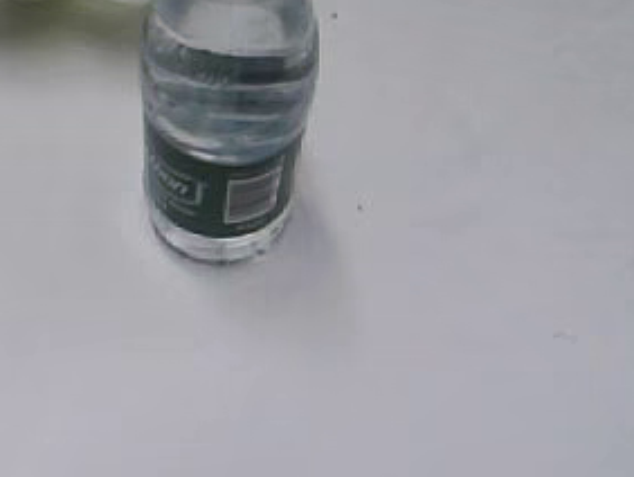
Prompt: Tell me the distance from the viewpoint to point x=219, y=273.
Response: Somewhere near 0.433 metres.

Prompt: What's the z-distance of point x=396, y=289 from the camera?
Response: The camera is 0.439 metres from point x=396, y=289.

Prompt: What's the camera's distance to point x=147, y=250?
Response: Around 0.435 metres.

Prompt: How far is point x=374, y=282 from me, looking through this camera?
Response: 0.440 metres.

Prompt: I want to know how far point x=372, y=320 is from the camera.
Response: Estimated at 0.431 metres.

Prompt: How far back from the lens is point x=230, y=349?
Response: The camera is 0.417 metres from point x=230, y=349.

Prompt: Report the depth value at point x=185, y=412.
Response: Estimated at 0.402 metres.

